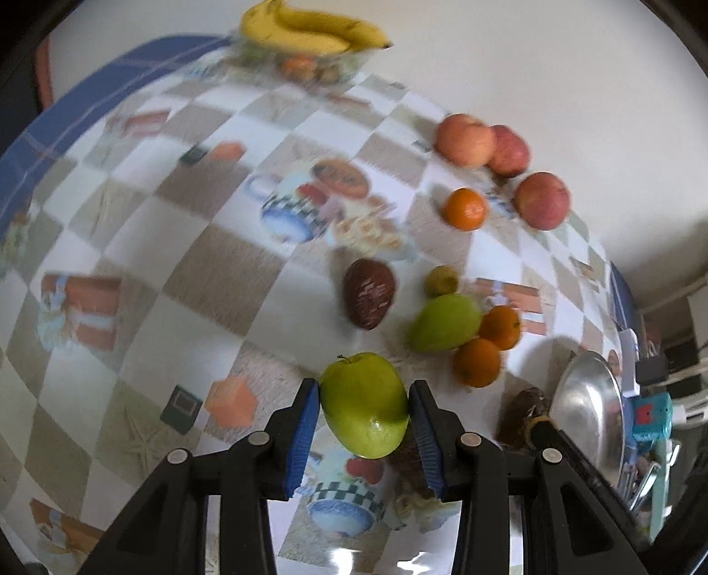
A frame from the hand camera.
depth of point column 442, row 327
Answer:
About 17.0cm.
how far point column 130, row 219 from point column 217, row 293
Answer:
About 10.4cm.
What's the spatial distance between point column 461, row 405 and point column 557, row 160?
Answer:
About 44.8cm.
Quick one: depth of point column 228, row 422?
Answer:
About 13.5cm.
Camera-wise, point column 405, row 338 or point column 217, row 293, which is closer?
Answer:
Point column 217, row 293.
Report the depth difference of point column 557, row 160 with respect to point column 130, row 219.
Answer:
About 19.3cm.
